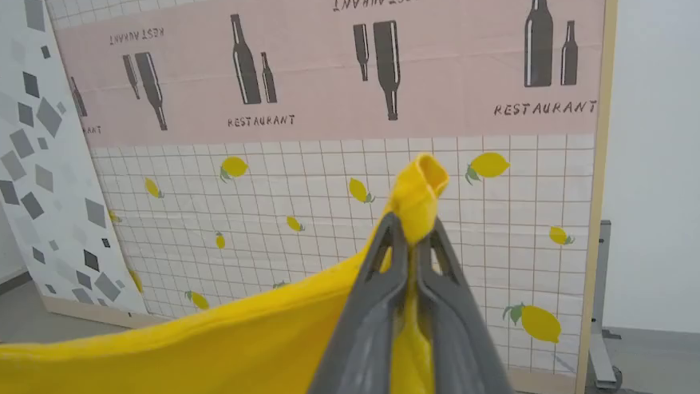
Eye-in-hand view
Which is closer: pixel column 231, row 164, pixel column 73, row 254?
Answer:
Pixel column 231, row 164.
Which one is more in the foreground, pixel column 92, row 17 or pixel column 106, row 210?
Answer:
Pixel column 92, row 17.
What distance is there between pixel column 106, row 210 and pixel column 158, row 54? Round it.
Answer:
51 centimetres.
45 centimetres — is pixel column 164, row 61 closer than that to the camera? Return a boolean.
Answer:
False
Compare the depth of pixel column 158, row 54 and pixel column 472, row 215; which is closer to the camera?
Answer:
Pixel column 472, row 215.
